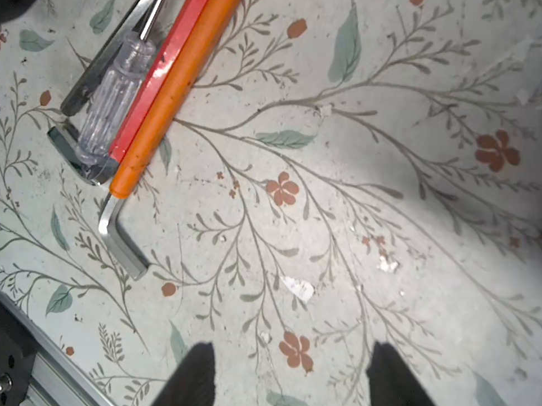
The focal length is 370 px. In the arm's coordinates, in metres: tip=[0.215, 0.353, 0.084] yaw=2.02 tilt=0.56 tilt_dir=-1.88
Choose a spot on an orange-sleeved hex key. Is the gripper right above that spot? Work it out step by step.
Orange-sleeved hex key: at (205, 32)
Where the gripper would land: (360, 260)
Offset right in the picture ≈ -0.070 m
Offset up in the picture ≈ 0.092 m
Picture right, in the arm's axes = (cos(yaw), sin(yaw)) = (cos(2.02), sin(2.02)) = (-0.434, 0.901)
Picture up, in the arm's axes = (-sin(yaw), cos(yaw)) = (-0.901, -0.434)
Move = offset right · picture right + offset up · picture up = -0.070 · (-0.434, 0.901) + 0.092 · (-0.901, -0.434) = (-0.053, -0.103) m
Goal = tip + move = (0.215, 0.353) + (-0.053, -0.103) = (0.162, 0.250) m
Length of the move = √((-0.053)² + (-0.103)²) = 0.116 m
Lined up (within 0.02 m)? 0.116 ≥ 0.02, so no
